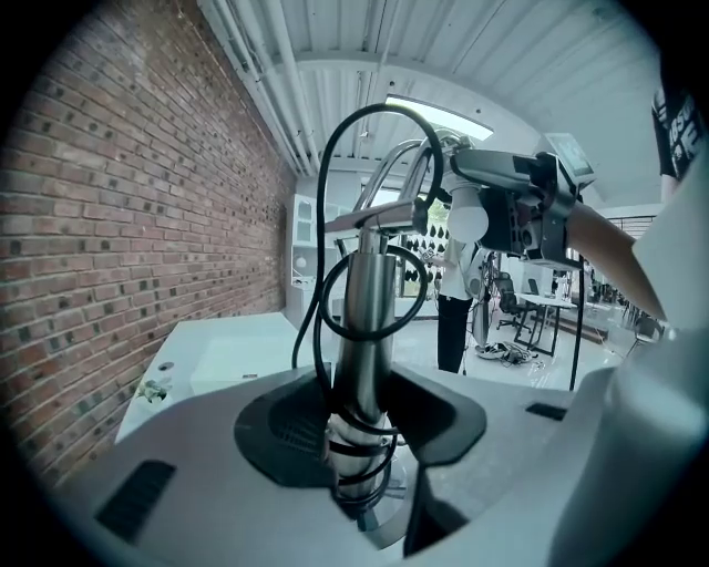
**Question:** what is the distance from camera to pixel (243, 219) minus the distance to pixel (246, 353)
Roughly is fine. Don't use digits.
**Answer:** eighty-six centimetres

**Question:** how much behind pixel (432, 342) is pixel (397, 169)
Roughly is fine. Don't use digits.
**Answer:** fifty centimetres

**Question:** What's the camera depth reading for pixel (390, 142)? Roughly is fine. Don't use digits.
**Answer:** two hundred sixteen centimetres

